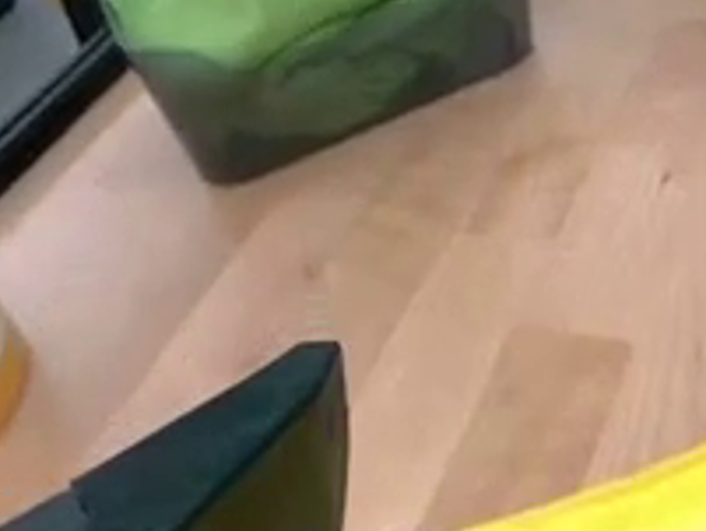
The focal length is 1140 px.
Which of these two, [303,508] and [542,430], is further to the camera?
[542,430]

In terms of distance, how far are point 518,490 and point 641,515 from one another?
48 mm

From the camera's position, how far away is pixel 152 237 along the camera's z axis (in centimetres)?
54.8

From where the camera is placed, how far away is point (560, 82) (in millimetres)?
546

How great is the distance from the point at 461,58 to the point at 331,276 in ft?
0.462

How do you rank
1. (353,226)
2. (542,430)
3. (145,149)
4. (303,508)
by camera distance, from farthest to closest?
1. (145,149)
2. (353,226)
3. (542,430)
4. (303,508)

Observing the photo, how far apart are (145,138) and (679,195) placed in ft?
0.958

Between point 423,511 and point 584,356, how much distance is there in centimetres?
8.2

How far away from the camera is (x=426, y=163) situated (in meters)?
0.528

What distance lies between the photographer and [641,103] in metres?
0.514

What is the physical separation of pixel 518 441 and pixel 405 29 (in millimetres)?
230

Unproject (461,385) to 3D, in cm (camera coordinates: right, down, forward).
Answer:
(4.1, 4.3, 41.7)

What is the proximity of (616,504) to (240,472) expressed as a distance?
280 mm

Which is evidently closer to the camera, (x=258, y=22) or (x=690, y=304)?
(x=690, y=304)

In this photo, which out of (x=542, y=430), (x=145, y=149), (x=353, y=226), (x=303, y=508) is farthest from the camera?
(x=145, y=149)

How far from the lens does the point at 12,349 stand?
484 millimetres

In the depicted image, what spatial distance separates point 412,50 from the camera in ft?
1.793

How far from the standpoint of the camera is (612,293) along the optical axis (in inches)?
16.87

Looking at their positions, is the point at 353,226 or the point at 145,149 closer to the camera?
the point at 353,226

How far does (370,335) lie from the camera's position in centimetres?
45.2

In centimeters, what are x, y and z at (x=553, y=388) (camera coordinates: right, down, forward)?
(7.2, 4.4, 40.2)

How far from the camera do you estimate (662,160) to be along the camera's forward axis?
1.568 ft

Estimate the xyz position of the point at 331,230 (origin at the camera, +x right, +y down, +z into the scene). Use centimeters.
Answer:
(-0.7, -1.6, 51.2)
